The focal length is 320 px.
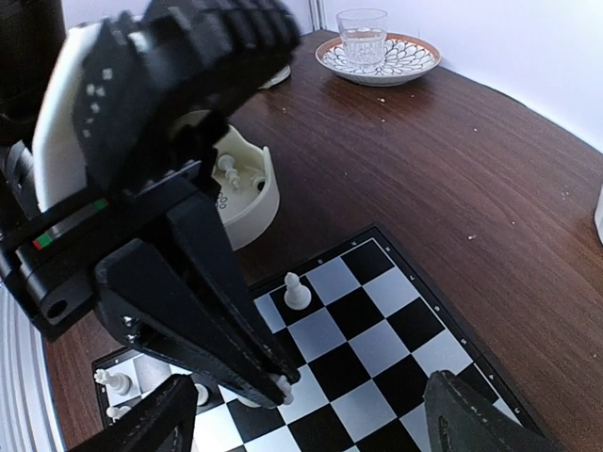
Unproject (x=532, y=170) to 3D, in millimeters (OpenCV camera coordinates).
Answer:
(265, -62, 306)

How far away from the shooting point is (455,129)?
0.367 m

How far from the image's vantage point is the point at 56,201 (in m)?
0.083

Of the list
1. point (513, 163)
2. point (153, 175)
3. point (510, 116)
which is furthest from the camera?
point (510, 116)

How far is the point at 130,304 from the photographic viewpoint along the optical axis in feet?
0.276

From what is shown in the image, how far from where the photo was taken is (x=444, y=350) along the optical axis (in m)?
0.193

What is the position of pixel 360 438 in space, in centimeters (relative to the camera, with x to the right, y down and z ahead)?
(3.3, 13.2, 16.5)

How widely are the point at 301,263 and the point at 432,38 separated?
49.8 cm

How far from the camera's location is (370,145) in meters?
0.364

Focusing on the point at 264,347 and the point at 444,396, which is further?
the point at 264,347

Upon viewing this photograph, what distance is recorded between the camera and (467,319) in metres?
0.218

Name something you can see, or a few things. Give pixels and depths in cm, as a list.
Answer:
- cream bowl (259, 212): 28.3 cm

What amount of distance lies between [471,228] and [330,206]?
0.138m

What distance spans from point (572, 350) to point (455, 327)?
11.4 cm

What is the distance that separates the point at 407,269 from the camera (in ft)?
0.778

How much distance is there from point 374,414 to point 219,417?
0.103m

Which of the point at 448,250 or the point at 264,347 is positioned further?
the point at 448,250

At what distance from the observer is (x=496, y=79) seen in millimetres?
431
